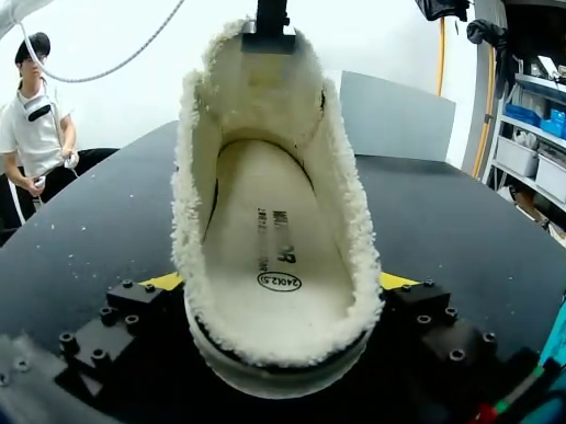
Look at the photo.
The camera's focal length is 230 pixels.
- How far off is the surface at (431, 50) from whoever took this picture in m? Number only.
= 1.169
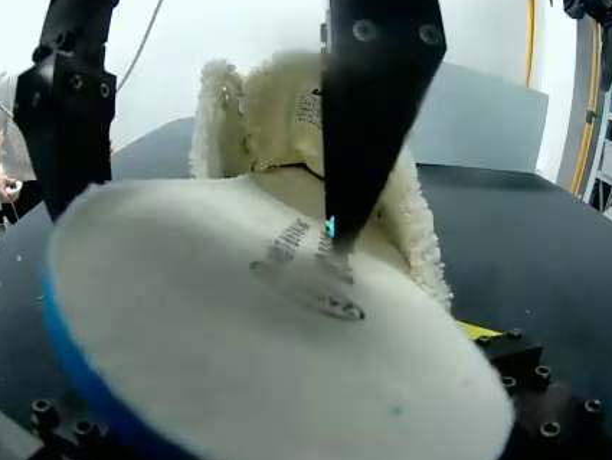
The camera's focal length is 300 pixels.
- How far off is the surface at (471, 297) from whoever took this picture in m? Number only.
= 0.144
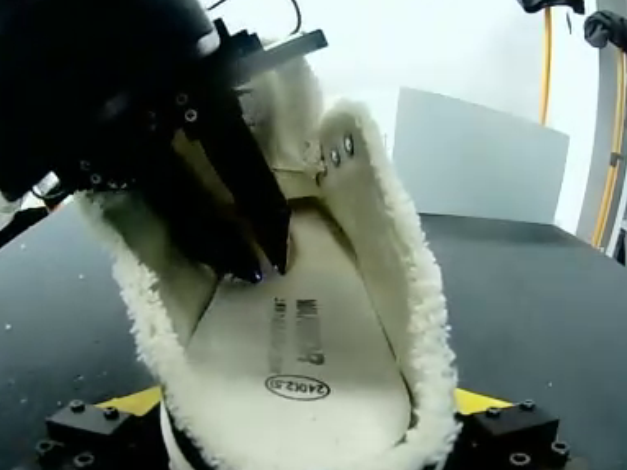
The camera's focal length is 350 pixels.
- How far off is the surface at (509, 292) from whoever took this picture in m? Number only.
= 0.217
